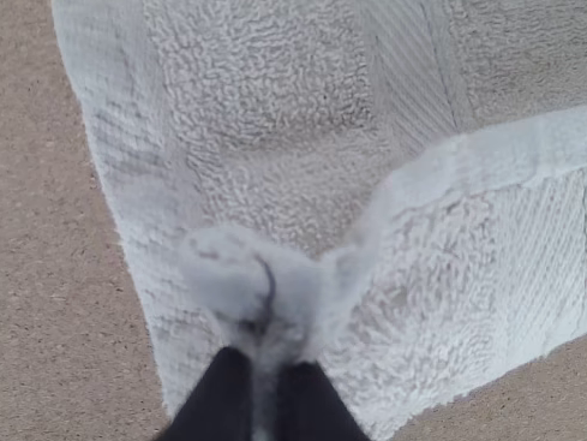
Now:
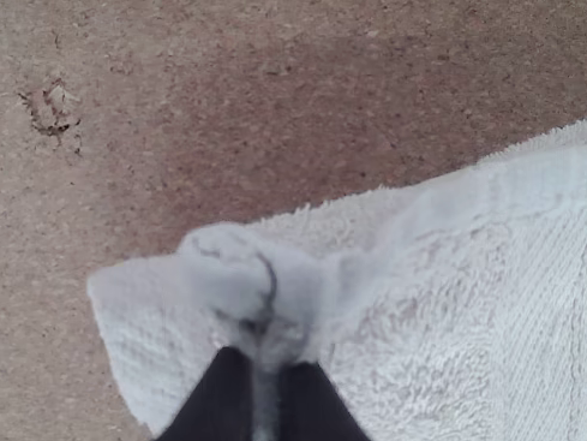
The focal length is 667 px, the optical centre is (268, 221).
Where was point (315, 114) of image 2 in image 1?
out of view
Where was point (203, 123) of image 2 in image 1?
out of view
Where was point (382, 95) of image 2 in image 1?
out of view
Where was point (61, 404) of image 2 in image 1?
[42, 153]
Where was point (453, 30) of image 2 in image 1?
out of view
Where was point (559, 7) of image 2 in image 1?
out of view
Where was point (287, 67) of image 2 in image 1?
out of view
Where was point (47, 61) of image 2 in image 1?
out of view
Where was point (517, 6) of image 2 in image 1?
out of view
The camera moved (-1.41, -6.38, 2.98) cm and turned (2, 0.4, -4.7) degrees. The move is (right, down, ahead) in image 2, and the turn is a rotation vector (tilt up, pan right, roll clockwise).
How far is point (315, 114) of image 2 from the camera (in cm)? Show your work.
Match in image 1: out of view, so can't triangulate
Estimated depth ≈ 14.8 cm
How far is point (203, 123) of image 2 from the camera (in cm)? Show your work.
Match in image 1: out of view, so can't triangulate
Estimated depth ≈ 14.7 cm
